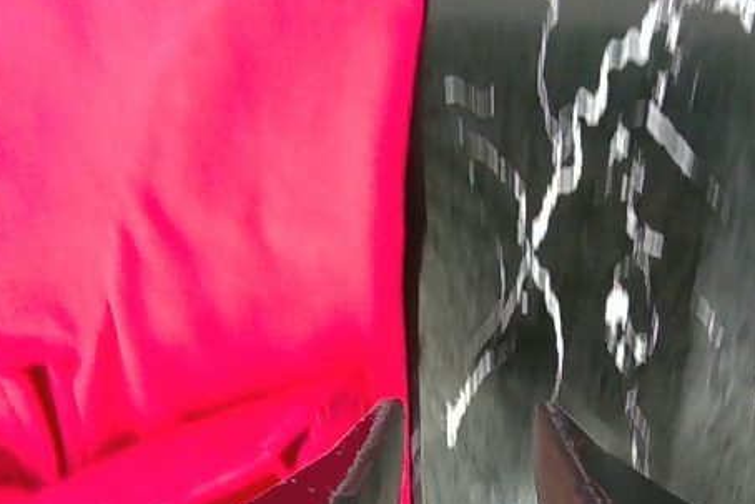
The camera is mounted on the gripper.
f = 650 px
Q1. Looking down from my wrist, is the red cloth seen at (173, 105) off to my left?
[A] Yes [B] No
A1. A

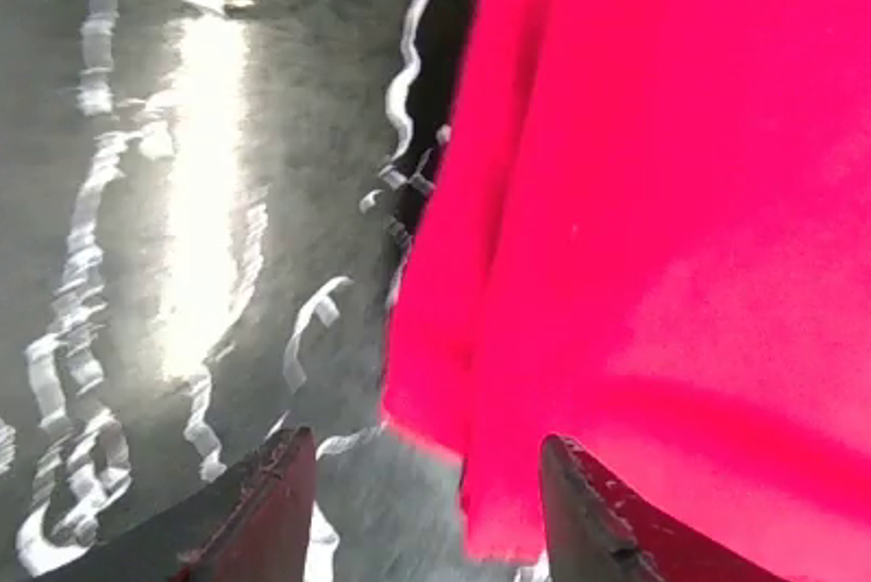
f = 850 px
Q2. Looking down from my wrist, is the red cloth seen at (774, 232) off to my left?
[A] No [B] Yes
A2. A

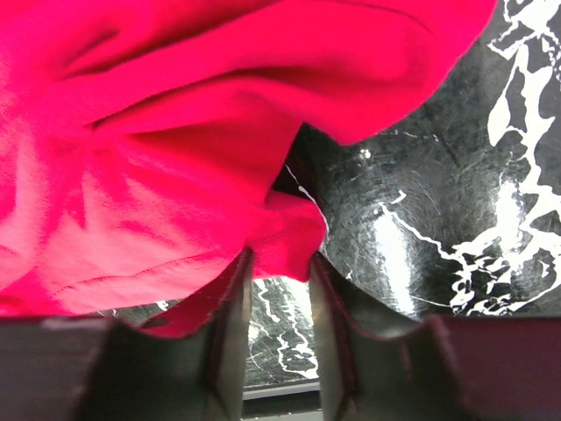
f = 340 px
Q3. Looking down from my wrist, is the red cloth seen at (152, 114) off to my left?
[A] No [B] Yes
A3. B

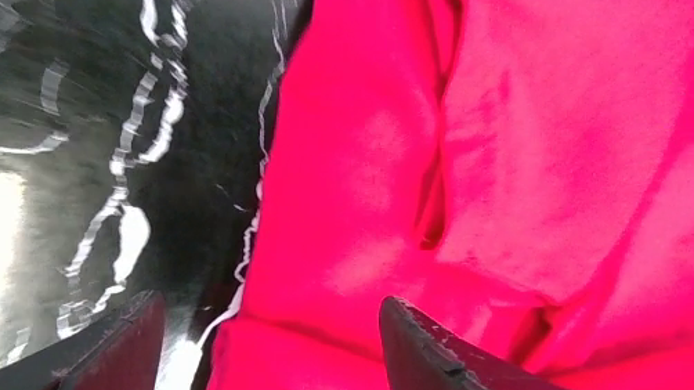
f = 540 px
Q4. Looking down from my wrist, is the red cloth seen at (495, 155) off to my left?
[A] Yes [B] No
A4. B

